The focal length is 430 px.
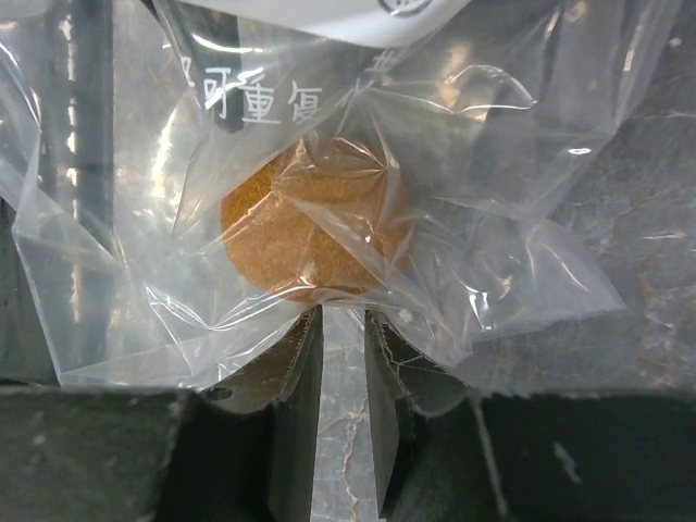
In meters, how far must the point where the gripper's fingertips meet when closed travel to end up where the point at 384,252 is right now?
0.028

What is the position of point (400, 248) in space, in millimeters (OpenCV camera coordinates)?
(20, -5, 164)

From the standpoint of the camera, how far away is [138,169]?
0.199m

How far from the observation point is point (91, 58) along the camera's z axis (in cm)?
19.2

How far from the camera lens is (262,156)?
15.3cm

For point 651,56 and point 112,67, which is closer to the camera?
point 651,56

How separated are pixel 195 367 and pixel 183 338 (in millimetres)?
15

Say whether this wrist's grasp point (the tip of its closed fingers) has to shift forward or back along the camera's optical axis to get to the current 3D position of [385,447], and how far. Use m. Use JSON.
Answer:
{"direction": "back", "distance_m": 0.082}

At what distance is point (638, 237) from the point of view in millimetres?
155

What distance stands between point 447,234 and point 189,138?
120 mm

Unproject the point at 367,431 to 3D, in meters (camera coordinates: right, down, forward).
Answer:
(0.009, 0.081, 0.204)

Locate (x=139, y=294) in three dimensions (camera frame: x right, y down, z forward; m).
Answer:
(-0.103, 0.016, 0.210)

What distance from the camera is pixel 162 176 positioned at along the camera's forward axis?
0.646ft

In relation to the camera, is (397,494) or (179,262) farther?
(179,262)

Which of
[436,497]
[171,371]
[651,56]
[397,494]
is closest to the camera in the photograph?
[436,497]

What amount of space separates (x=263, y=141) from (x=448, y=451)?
5.23 inches

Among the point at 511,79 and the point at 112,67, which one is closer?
the point at 511,79

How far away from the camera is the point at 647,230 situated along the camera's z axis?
15.4 centimetres

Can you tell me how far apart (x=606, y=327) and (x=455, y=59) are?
11.9 cm

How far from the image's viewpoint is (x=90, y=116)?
19.9cm

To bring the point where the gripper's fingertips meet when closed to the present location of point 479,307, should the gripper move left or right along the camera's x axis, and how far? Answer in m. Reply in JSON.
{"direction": "right", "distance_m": 0.054}

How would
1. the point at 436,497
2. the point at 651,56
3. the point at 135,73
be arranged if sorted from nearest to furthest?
1. the point at 436,497
2. the point at 651,56
3. the point at 135,73

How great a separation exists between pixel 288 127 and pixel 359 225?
0.141 feet

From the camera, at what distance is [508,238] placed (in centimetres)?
16.1

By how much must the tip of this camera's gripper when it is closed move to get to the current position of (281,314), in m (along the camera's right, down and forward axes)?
(-0.025, 0.004, 0.023)

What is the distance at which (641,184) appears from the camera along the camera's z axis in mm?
151

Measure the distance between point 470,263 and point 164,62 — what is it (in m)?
0.156
